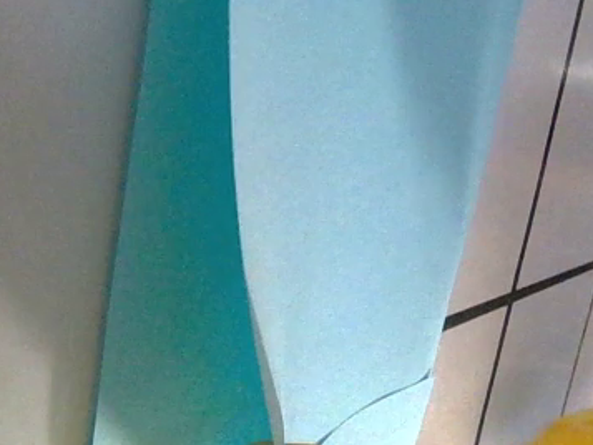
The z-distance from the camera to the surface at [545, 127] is 185 millimeters.
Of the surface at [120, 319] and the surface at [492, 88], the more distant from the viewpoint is the surface at [492, 88].
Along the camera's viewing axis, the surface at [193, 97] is 83 millimeters out.
